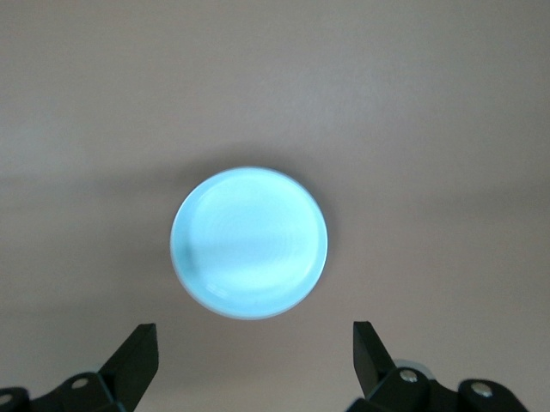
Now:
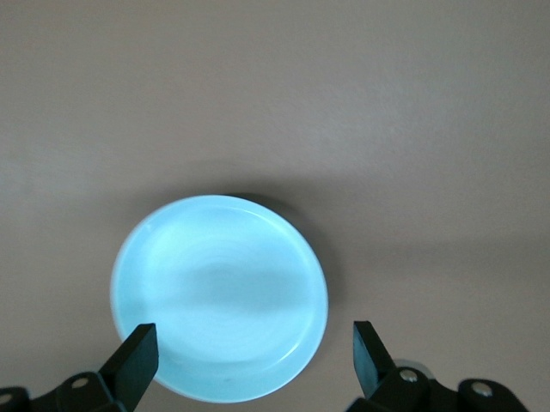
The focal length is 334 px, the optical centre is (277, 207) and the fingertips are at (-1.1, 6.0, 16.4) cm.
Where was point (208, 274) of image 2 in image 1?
[239, 227]
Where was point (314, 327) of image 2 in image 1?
[317, 264]
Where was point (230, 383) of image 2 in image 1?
[259, 304]
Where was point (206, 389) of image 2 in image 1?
[243, 309]
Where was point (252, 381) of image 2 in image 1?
[274, 302]
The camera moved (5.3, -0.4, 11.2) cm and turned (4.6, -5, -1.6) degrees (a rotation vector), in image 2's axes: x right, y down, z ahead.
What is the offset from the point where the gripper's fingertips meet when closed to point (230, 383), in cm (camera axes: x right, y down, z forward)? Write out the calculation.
Match in image 1: (259, 304)
Lens distortion: small
With the camera's turn undone = (259, 304) rotated by (-4.6, 5, 1.6) degrees = (285, 334)
Disparity in x = 285 - 230 = 55 px
Pixels from centre = 285 - 277 = 8 px
Depth = (focal length * move right - pixels from centre * move ahead) / disparity = (334 * 5.3 - 8 * 11.2) / 55 = (1770.2 - 89.6) / 55 = 1680.6 / 55 = 30.6 cm
Right of the camera ~ -4.3 cm
Down from the camera ~ 16.4 cm
From the fingertips = (right, down, depth) - fingertips = (-4.3, 16.4, 30.6) - (-1.1, 6.0, 16.4) = (-3.2, 10.4, 14.2) cm
Would closing now pinch that exact spot? no
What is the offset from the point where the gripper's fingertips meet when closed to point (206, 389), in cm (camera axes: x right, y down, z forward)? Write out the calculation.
Match in image 1: (243, 309)
Lens distortion: small
With the camera's turn undone = (243, 309) rotated by (-4.6, 5, 1.6) degrees = (268, 338)
Disparity in x = 268 - 206 = 62 px
Pixels from centre = 268 - 277 = -9 px
Depth = (focal length * move right - pixels from centre * move ahead) / disparity = (334 * 5.3 - (-9) * 11.2) / 62 = (1770.2 - (-100.8)) / 62 = 1871 / 62 = 30.2 cm
Right of the camera ~ -6.5 cm
Down from the camera ~ 16.7 cm
From the fingertips = (right, down, depth) - fingertips = (-6.5, 16.7, 30.2) - (-1.1, 6.0, 16.4) = (-5.4, 10.7, 13.8) cm
Would closing now pinch that exact spot? no
